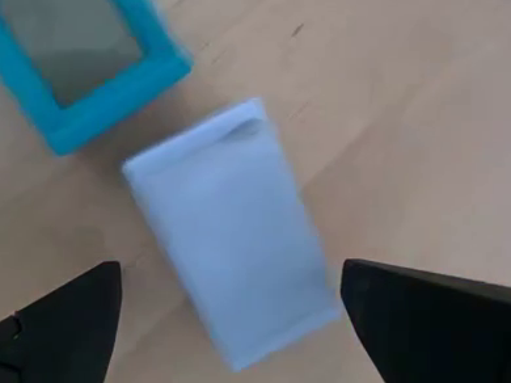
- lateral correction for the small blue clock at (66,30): left
